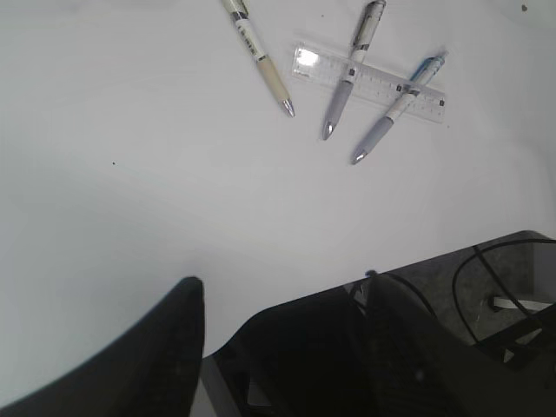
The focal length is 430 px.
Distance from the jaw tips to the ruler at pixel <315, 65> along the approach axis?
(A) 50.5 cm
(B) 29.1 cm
(B)

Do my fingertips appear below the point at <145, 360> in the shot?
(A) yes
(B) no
(B)

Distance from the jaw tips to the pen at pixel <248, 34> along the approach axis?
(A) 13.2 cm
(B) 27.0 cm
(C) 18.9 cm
(B)

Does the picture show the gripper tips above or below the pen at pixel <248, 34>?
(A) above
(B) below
(B)

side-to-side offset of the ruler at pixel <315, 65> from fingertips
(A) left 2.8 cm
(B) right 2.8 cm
(B)

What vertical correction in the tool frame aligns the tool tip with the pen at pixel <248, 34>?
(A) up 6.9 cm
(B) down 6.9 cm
(A)

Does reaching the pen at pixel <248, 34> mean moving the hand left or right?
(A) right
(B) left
(B)

